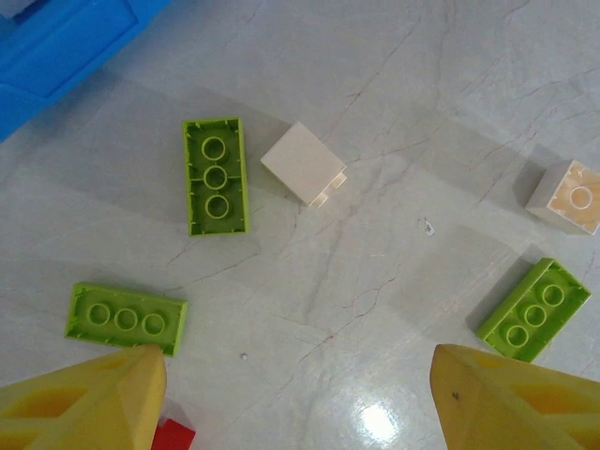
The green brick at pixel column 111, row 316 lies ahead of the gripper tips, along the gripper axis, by 4 inches.
